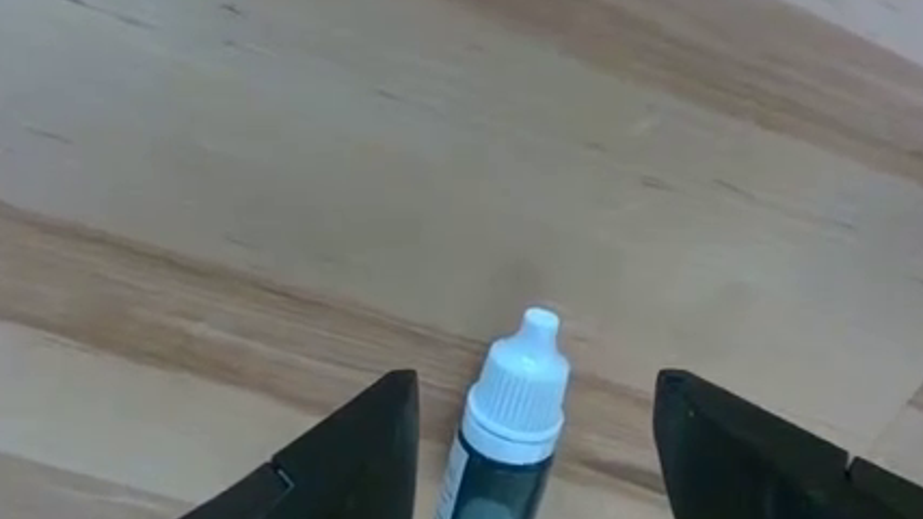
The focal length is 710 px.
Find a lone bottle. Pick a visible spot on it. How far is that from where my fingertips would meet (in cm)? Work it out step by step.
Where the fingertips would meet: at (553, 410), depth: about 10.9 cm
Lone bottle: at (504, 468), depth: about 12.4 cm
Ahead = object depth - fingertip depth = 12.4 - 10.9 = 1.5 cm
Right of the fingertips: about -0.7 cm
Down from the fingertips: about 1.3 cm
Total distance = sqrt(ahead^2 + right^2 + down^2) = sqrt(1.5^2 + (-0.7)^2 + 1.3^2) = 2.1 cm
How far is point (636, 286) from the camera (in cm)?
12.9
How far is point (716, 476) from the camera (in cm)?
8.8
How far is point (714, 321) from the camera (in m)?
0.133
